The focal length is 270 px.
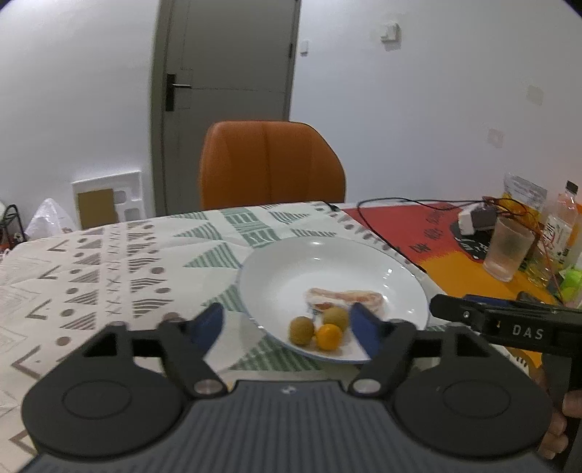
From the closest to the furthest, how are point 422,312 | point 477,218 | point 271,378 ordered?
point 271,378, point 422,312, point 477,218

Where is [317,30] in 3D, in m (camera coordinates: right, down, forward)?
(0.167, -1.241, 1.212)

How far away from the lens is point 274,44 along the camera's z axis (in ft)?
4.531

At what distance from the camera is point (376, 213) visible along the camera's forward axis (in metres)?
0.591

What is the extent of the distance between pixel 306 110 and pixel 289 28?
2.044 ft

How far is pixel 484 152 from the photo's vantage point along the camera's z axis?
0.641m

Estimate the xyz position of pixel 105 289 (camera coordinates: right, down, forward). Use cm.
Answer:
(-22.6, 5.7, 27.4)

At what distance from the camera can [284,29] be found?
1.348 metres

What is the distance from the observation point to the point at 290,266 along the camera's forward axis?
0.334 meters

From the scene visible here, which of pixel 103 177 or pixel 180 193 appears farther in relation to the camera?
pixel 180 193

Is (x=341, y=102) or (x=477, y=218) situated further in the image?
(x=341, y=102)

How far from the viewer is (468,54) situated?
0.565m

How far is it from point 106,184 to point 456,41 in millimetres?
1822

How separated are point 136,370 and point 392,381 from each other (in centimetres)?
6.9

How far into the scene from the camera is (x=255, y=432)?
4.5cm

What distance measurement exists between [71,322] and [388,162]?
113.1 cm

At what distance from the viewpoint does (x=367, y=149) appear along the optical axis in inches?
44.42

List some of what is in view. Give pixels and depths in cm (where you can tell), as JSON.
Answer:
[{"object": "orange chair", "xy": [269, 164], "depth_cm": 80.4}, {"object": "white plate", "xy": [284, 277], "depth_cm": 32.2}, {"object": "ribbed glass", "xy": [509, 247]}, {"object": "small orange", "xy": [328, 337], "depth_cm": 23.3}]
